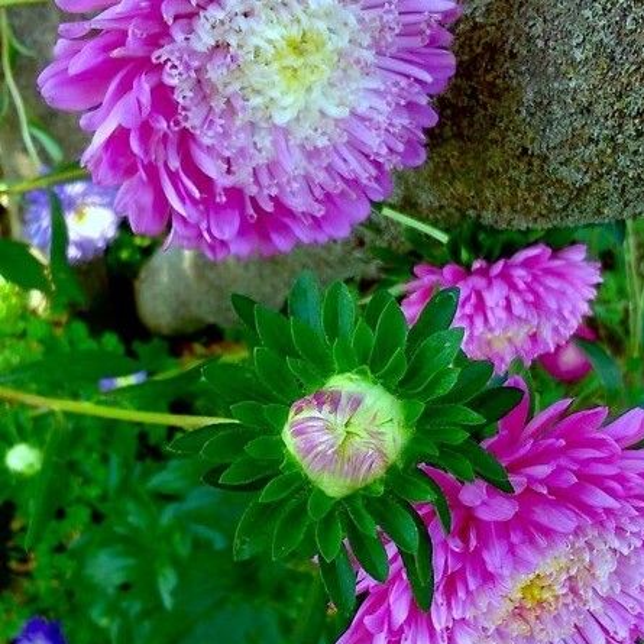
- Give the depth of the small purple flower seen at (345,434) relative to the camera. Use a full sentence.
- The distance from the camera to the small purple flower seen at (345,434) is 34.0 cm.
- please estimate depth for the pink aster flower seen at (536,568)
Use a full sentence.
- The depth of the pink aster flower seen at (536,568) is 37.6 cm.
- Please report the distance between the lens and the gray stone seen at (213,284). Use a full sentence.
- Looking through the camera, the gray stone seen at (213,284) is about 62.6 cm away.
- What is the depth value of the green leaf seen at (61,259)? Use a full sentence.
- The green leaf seen at (61,259) lies at roughly 51.3 cm from the camera.
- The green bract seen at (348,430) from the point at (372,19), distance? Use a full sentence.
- As the crow flies, the green bract seen at (348,430) to the point at (372,19) is 10.2 cm.
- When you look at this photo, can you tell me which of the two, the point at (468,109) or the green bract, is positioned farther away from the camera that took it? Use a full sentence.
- Out of the point at (468,109) and the green bract, the one further from the camera is the point at (468,109).
